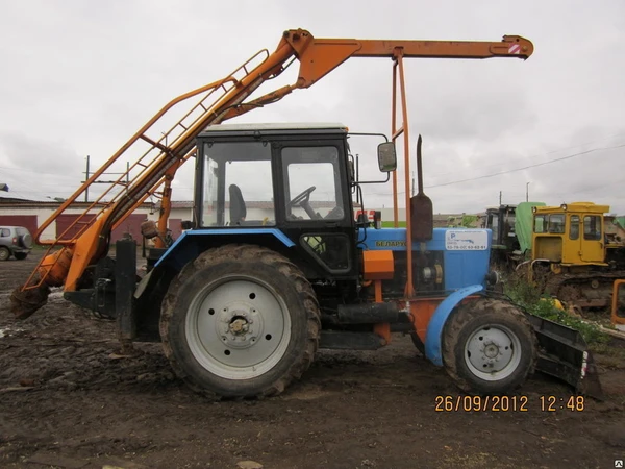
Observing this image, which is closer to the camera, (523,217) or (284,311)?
(284,311)

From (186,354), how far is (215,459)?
115 cm

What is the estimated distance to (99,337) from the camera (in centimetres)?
656

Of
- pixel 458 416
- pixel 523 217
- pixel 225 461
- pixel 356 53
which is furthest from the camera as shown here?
pixel 523 217

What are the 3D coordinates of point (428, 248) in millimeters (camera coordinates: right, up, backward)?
(1172, -142, -4660)

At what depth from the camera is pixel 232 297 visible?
13.7 feet

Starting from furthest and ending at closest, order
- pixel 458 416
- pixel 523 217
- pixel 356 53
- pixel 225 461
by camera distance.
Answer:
pixel 523 217 > pixel 356 53 > pixel 458 416 > pixel 225 461

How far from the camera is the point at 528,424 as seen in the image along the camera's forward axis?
3.62 m

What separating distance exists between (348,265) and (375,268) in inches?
10.1

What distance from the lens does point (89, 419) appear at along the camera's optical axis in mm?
3652

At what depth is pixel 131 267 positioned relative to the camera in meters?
4.33

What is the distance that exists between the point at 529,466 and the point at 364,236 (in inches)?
91.1

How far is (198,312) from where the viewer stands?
416 cm

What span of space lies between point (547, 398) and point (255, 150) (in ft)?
11.4

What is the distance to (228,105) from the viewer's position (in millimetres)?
4965

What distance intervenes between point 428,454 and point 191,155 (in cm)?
385

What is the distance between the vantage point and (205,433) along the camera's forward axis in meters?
3.43

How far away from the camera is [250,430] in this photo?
3473 millimetres

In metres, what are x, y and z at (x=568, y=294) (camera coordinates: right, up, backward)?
(5.95, -1.39, -10.75)

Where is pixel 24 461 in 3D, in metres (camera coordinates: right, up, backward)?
(-1.90, -1.49, -3.04)

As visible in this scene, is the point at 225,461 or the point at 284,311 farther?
the point at 284,311

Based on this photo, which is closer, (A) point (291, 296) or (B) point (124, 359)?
(A) point (291, 296)

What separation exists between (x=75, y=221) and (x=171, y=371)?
1876 millimetres
